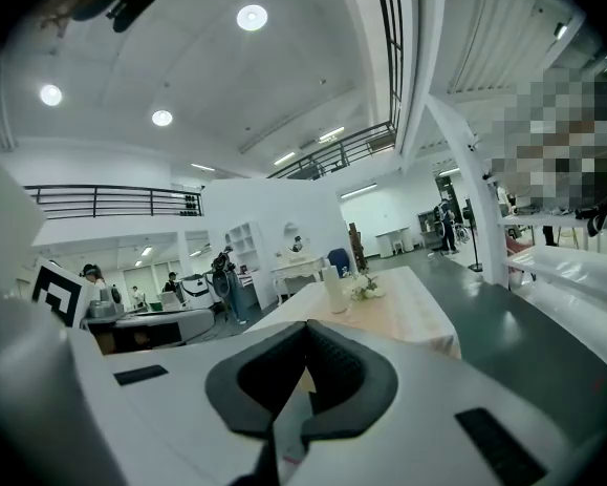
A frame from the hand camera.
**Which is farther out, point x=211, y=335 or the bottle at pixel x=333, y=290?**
point x=211, y=335

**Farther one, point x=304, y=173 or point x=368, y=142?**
point x=304, y=173

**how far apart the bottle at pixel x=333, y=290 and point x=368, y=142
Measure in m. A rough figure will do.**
4.6

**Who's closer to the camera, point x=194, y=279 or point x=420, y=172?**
point x=194, y=279

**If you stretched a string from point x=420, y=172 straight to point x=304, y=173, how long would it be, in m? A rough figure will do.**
3.7

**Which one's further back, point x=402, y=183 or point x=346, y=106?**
point x=346, y=106

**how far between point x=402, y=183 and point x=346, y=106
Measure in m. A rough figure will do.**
4.0

